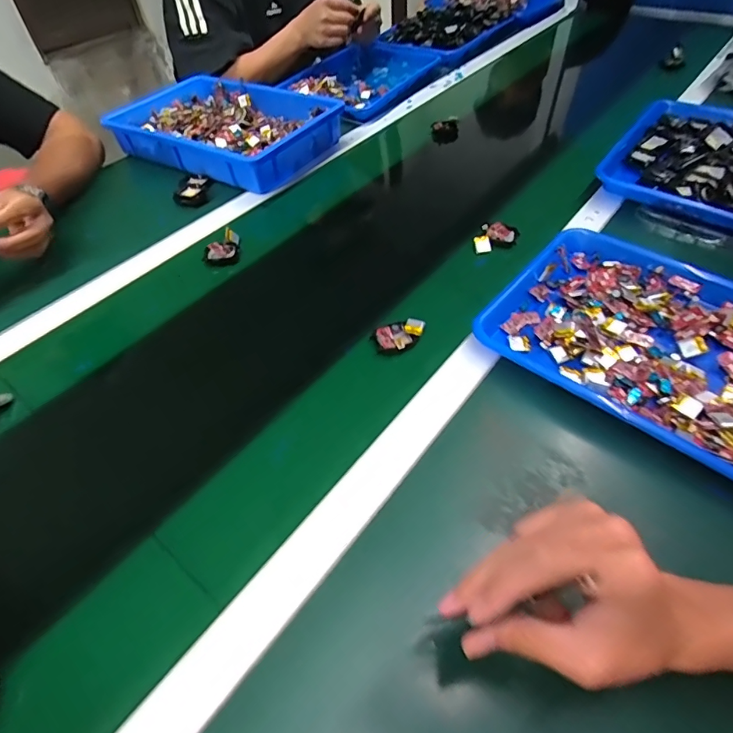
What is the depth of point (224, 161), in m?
0.817
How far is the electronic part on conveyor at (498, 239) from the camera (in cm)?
62.5
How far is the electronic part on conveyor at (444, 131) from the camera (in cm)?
87.5
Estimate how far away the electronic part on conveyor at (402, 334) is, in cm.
51.3
